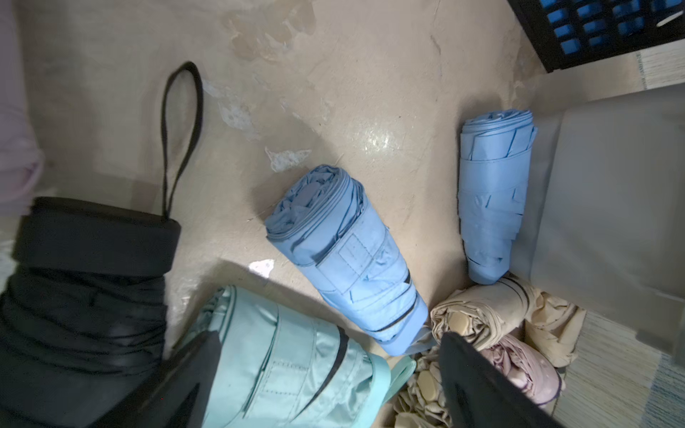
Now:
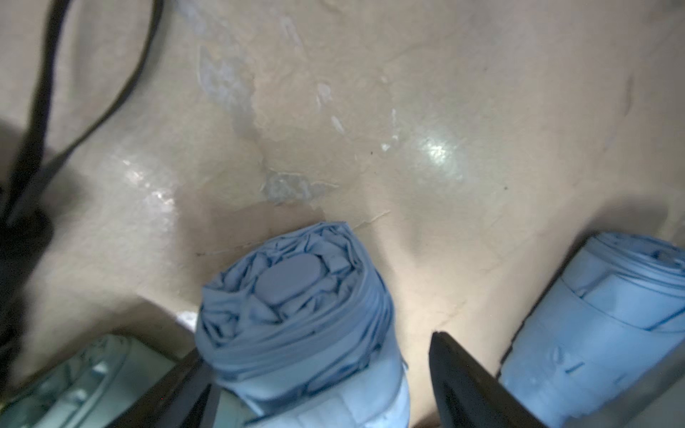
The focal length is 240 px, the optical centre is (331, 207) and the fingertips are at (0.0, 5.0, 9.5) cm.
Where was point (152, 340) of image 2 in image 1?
[241, 286]
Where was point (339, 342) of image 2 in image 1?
[341, 201]
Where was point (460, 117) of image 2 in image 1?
[356, 88]
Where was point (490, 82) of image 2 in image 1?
[362, 65]
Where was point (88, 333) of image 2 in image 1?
[202, 298]
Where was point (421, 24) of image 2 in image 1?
[316, 52]
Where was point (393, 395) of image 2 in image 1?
[384, 234]
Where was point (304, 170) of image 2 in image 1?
[290, 147]
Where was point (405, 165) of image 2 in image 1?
[340, 124]
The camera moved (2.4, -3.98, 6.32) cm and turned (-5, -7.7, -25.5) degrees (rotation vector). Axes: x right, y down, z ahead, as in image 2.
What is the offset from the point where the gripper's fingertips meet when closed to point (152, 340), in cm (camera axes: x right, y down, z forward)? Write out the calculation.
Match in image 1: (241, 286)
Lens distortion: small
Without the rotation = (241, 286) rotated by (5, 7.7, 25.5) degrees = (258, 225)
Parallax in y = 225 − 340 = -115 px
Pixels from centre = 225 − 207 = 18 px
Depth = (focal length × move down − pixels from centre × move ahead) / parallax = (240 × (-3.98) − 18 × 6.32) / (-115) = (-955.2 − 113.76) / (-115) = -1068.96 / (-115) = 9.3 cm
Right of the camera ≈ -7.0 cm
Down from the camera ≈ 4.8 cm
Offset = (right, down, depth) − fingertips = (-7.0, 4.8, 9.3) − (0.0, 5.0, 9.5) = (-7.0, -0.2, -0.2) cm
Between the fingers? no
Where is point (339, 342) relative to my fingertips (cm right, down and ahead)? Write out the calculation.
Match in image 1: (341, 201)
Lens distortion: small
Without the rotation = (341, 201) rotated by (5, 7.7, 25.5) degrees = (379, 193)
Parallax in y = 193 − 342 = -149 px
Pixels from centre = 193 − 207 = -14 px
Depth = (focal length × move down − pixels from centre × move ahead) / parallax = (240 × (-3.98) − (-14) × 6.32) / (-149) = (-955.2 − (-88.48)) / (-149) = -866.72 / (-149) = 5.8 cm
Right of the camera ≈ 0.2 cm
Down from the camera ≈ 3.1 cm
Offset = (right, down, depth) − fingertips = (0.2, 3.1, 5.8) − (0.0, 5.0, 9.5) = (0.2, -1.9, -3.7) cm
Between the fingers? no
